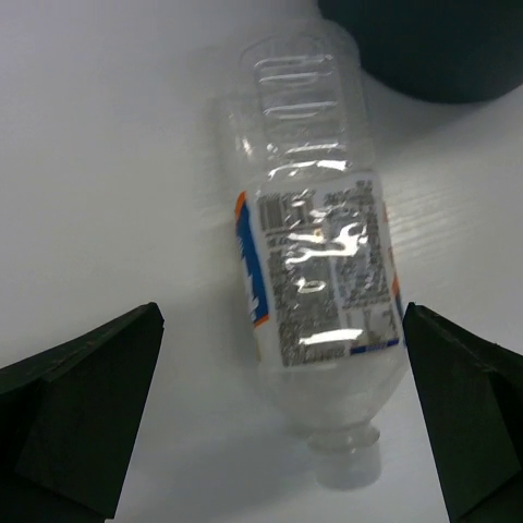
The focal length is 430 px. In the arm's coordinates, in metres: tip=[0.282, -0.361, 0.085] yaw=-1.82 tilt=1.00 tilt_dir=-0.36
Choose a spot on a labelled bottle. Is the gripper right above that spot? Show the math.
Labelled bottle: pixel (313, 274)
Spot straight below the gripper: (276, 315)
Gap right in the picture ~ 0.014 m
Gap up in the picture ~ 0.016 m
Picture right, in the arm's axes = (cos(yaw), sin(yaw)) = (cos(-1.82), sin(-1.82)) = (-0.247, -0.969)
Picture up, in the arm's axes = (-sin(yaw), cos(yaw)) = (0.969, -0.247)
Move = gap right * picture right + gap up * picture up = 0.014 * (-0.247, -0.969) + 0.016 * (0.969, -0.247) = (0.012, -0.018) m
Goal = tip + move = (0.282, -0.361) + (0.012, -0.018) = (0.294, -0.379) m
Distance to move = sqrt(0.012**2 + (-0.018)**2) = 0.022 m
Lined up (within 0.02 m)? 0.022 >= 0.02, so no
